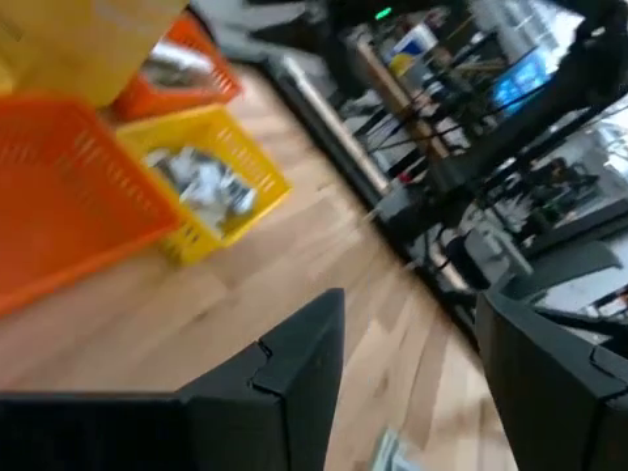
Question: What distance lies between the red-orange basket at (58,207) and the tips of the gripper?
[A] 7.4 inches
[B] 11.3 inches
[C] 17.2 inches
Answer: B

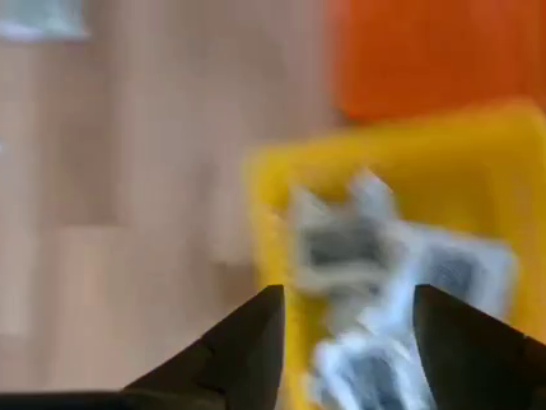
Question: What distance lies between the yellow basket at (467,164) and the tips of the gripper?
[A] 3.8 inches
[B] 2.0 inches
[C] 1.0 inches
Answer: A

